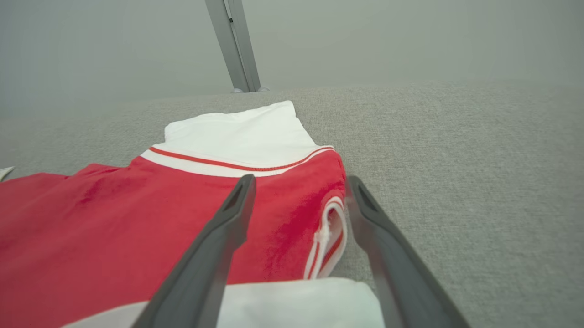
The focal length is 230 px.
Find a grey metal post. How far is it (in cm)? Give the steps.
Position in the image: (232, 46)
Endpoints: (220, 48), (250, 41)
Apparent size = sqrt((250 - 220)^2 + (48 - 41)^2) = 31 px
Physical size: about 7.5 cm
Distance = focal length * physical size / apparent size = 230 * 7.5 / 31 = 55.6 cm
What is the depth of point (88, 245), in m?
0.140
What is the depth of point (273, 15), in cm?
47.4
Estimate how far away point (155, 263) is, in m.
0.131
